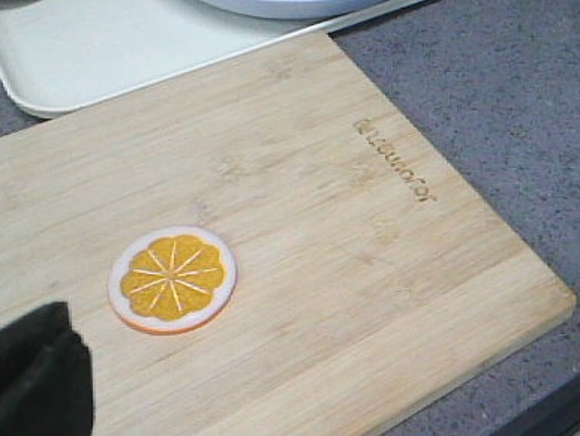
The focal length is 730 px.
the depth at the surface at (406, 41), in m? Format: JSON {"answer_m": 0.481}
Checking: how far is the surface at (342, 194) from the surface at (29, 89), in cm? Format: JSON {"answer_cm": 20.4}
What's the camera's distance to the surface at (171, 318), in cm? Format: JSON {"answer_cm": 33.2}
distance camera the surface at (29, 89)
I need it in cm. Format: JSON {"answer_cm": 45.2}
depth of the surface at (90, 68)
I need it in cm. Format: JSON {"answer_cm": 46.5}
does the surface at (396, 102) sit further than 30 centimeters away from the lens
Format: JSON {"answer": true}
